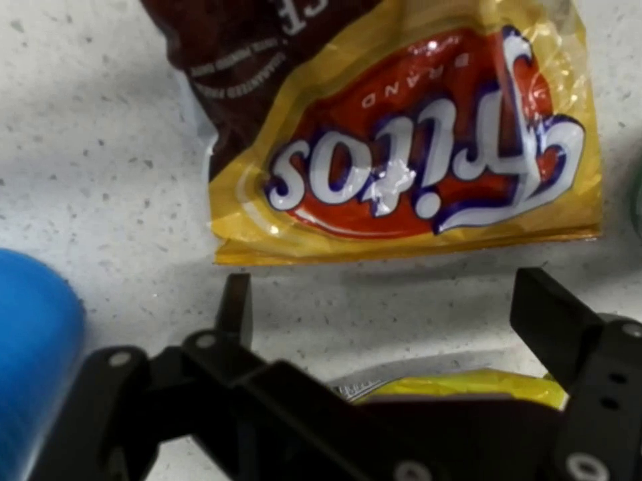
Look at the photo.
larger camera distance the point at column 25, row 132 or the point at column 274, row 34	the point at column 25, row 132
depth at the point at column 65, row 377	17.0 cm
measured depth of the point at column 171, row 158	15.5 cm
depth reading for the point at column 362, row 248	15.5 cm
